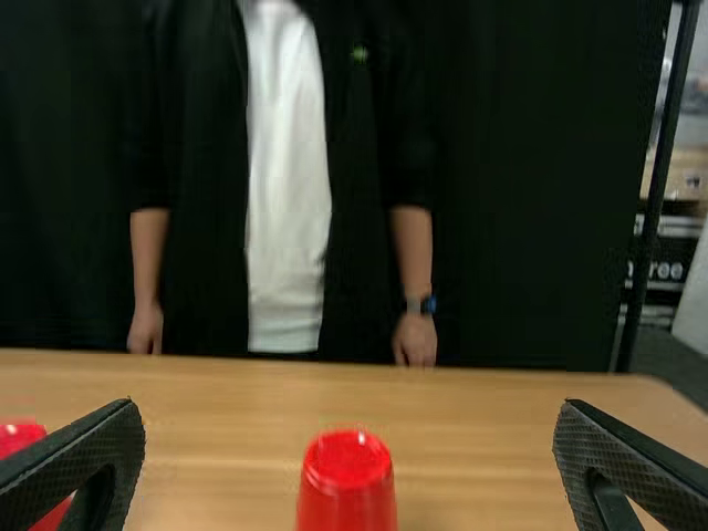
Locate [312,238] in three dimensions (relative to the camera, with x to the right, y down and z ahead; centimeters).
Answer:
(-5.4, -4.5, 67.2)

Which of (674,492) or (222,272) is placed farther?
(222,272)

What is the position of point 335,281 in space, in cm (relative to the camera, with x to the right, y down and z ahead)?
(-1.8, 2.3, 69.1)

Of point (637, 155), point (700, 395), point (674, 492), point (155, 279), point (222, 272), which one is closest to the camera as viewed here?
point (674, 492)

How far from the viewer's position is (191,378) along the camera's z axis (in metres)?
0.620

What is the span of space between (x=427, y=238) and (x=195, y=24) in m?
0.475

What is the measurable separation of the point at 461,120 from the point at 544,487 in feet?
2.159

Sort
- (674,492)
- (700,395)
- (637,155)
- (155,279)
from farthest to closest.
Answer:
(700,395)
(637,155)
(155,279)
(674,492)

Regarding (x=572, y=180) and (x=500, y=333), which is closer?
(x=572, y=180)

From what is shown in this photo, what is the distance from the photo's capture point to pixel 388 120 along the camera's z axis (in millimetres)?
689

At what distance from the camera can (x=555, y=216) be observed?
0.899 meters

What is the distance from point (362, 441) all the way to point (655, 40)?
948 mm

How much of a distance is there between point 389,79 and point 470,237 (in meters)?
0.380

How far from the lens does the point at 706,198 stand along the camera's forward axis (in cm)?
201.5

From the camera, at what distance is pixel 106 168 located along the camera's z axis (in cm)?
73.4

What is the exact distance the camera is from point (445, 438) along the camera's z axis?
0.504m

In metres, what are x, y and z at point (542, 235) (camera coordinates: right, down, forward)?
(0.415, -0.069, 0.908)

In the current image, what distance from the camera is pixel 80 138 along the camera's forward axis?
2.370 ft

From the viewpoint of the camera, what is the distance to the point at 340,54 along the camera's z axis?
0.625m

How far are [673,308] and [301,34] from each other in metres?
2.325

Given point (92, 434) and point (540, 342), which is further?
point (540, 342)

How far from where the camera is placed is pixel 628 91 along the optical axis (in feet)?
2.742

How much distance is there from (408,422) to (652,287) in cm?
213.3
